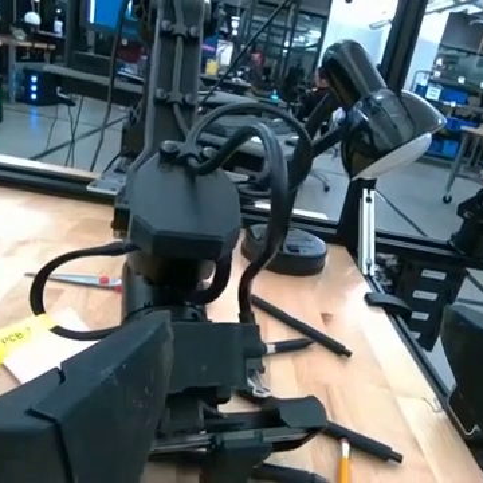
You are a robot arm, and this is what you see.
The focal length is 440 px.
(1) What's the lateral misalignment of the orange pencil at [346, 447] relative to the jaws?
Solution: right by 0.049 meters
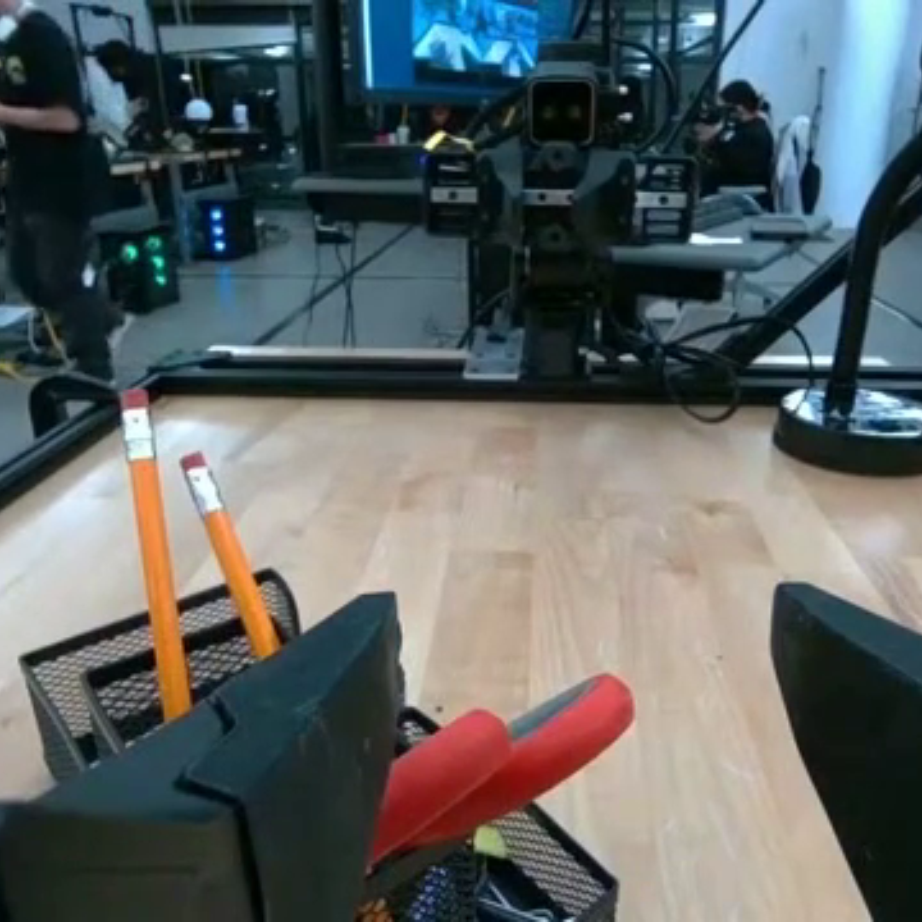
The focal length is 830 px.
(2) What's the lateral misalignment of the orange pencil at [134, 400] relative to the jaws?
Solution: left by 0.119 meters
